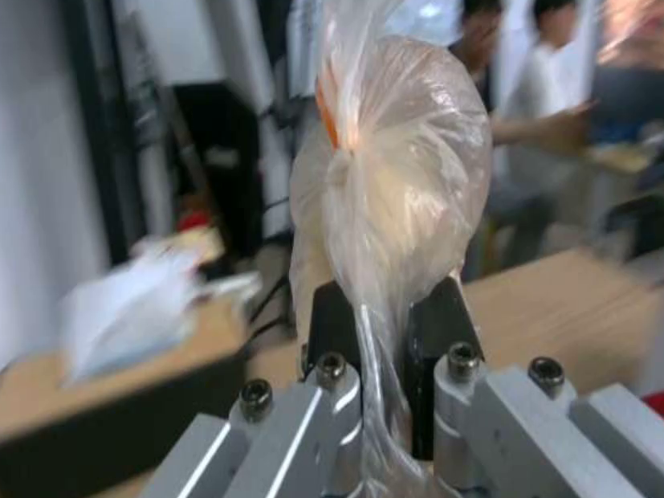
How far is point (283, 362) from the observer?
552 millimetres

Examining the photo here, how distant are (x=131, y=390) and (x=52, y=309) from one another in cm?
35.9

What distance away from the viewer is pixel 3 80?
0.55 meters

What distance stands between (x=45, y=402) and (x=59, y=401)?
1.4cm

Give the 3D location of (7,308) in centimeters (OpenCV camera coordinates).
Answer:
(-41.1, 5.6, 50.8)

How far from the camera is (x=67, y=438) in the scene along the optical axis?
0.36 meters

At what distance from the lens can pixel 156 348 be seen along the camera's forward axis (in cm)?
42.2

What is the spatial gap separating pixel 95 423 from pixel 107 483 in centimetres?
4.8

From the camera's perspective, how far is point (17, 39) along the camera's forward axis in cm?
59.0

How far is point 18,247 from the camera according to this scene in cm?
55.3

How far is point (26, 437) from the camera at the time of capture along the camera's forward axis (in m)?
0.35

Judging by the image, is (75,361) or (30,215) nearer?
(75,361)

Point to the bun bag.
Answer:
(391, 184)

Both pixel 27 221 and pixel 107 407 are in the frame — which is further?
pixel 27 221

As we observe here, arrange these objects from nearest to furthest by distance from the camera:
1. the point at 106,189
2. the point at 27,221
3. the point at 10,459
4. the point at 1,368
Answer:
the point at 10,459 < the point at 1,368 < the point at 27,221 < the point at 106,189

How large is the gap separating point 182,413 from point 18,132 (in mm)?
439

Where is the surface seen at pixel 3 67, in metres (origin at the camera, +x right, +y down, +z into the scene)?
(-0.452, -0.188, 0.549)

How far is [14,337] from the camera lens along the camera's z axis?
0.51 metres
